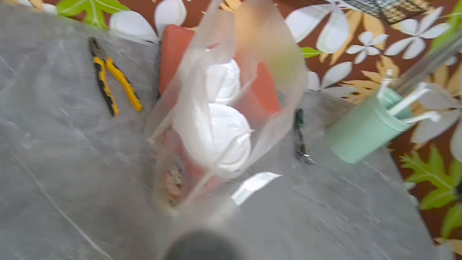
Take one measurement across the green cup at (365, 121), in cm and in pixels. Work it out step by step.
Physical size ≈ 10.1 cm
Endpoints: (356, 107), (382, 145)
Size in the image = √((382 - 356)² + (145 - 107)²) = 46 px
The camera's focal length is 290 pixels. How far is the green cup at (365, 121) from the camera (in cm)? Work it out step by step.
Distance from the camera = focal length × physical size / size in the image = 290 × 10.1 / 46 = 63.7 cm
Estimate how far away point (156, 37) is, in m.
0.670
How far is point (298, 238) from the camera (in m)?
0.531
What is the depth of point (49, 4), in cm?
58.3
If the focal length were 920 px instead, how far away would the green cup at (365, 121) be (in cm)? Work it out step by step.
Distance from the camera = focal length × physical size / size in the image = 920 × 10.1 / 46 = 202.0 cm
